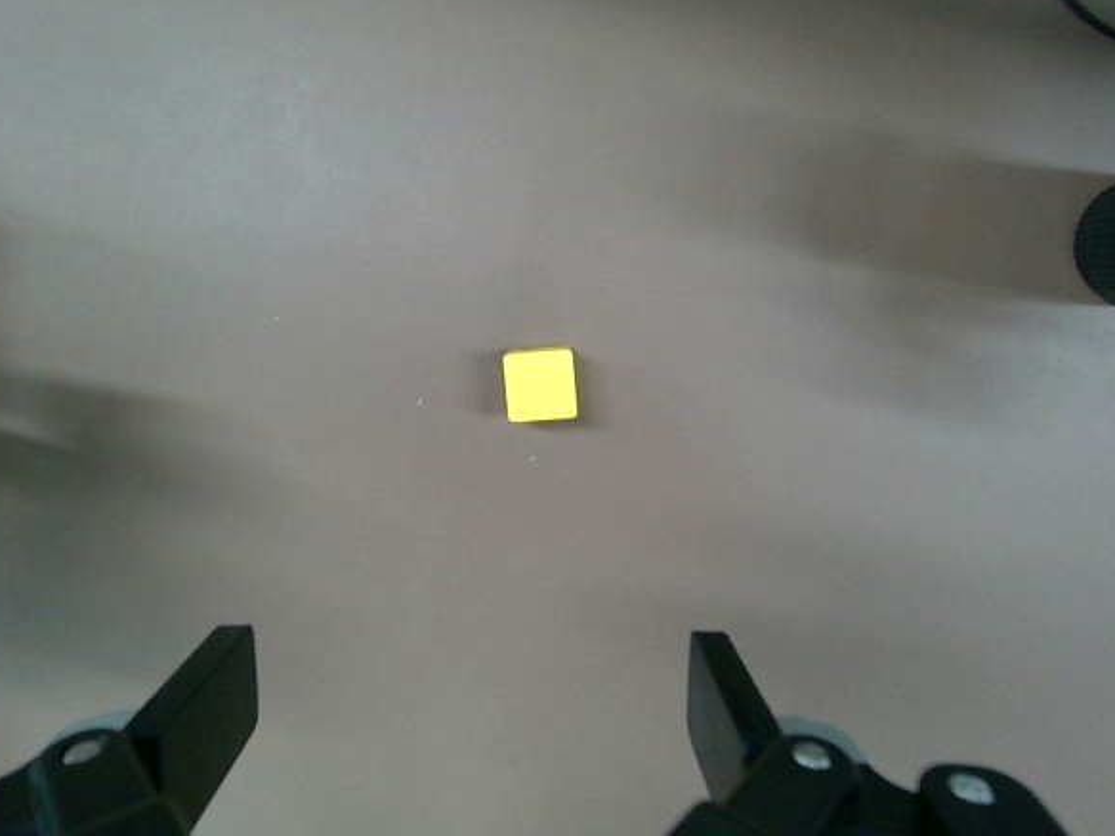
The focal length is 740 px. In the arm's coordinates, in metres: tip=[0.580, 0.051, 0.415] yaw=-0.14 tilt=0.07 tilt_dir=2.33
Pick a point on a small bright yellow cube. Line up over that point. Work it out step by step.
Small bright yellow cube: at (543, 392)
Going straight down, the gripper lands at: (539, 419)
Offset right in the image ~ 0.004 m
Offset up in the image ~ 0.025 m
Image right, in the arm's axes = (cos(yaw), sin(yaw)) = (cos(-0.14), sin(-0.14)) = (0.990, -0.140)
Image up, in the arm's axes = (-sin(yaw), cos(yaw)) = (0.140, 0.990)
Move = offset right * image right + offset up * image up = 0.004 * (0.990, -0.140) + 0.025 * (0.140, 0.990) = (0.007, 0.024) m
New position = tip + move = (0.580, 0.051) + (0.007, 0.024) = (0.587, 0.075) m
Distance to move = sqrt(0.007**2 + 0.024**2) = 0.025 m
Lined up before the move (within 0.02 m)? 0.025 >= 0.02, so no
